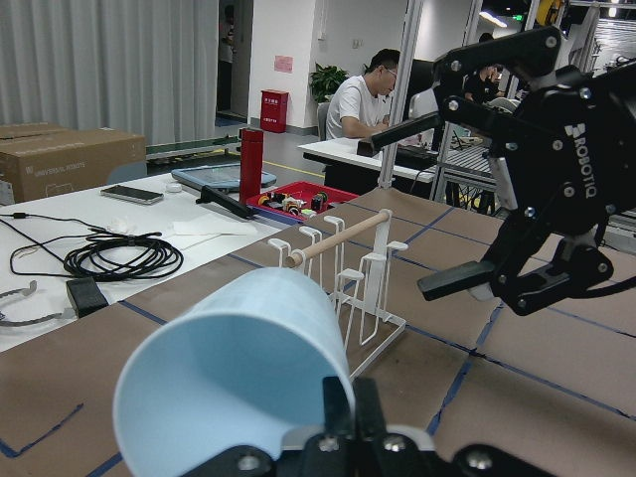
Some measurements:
Operator: Not the pixel distance, the real one: how far is the spot at pixel [181, 438] from the spot at pixel [245, 371]? Use a full sentence.
Robot: The real-world distance between the spot at pixel [181, 438] and the spot at pixel [245, 371] is approximately 5 cm.
Operator: Let me know the depth of the spot at pixel [130, 215]. Use a full sentence.
Robot: Looking through the camera, the spot at pixel [130, 215] is about 121 cm away.
Operator: How far is the spot at pixel [245, 371] from where the picture was taken? Use a full sentence.
Robot: The camera is separated from the spot at pixel [245, 371] by 21 cm.
Operator: From the camera, how far is the spot at pixel [181, 438]? Use a full sentence.
Robot: The z-distance from the camera to the spot at pixel [181, 438] is 17 cm.
Operator: The spot at pixel [3, 217] — depth? Use a full sentence.
Robot: In camera coordinates, the spot at pixel [3, 217] has a depth of 110 cm.
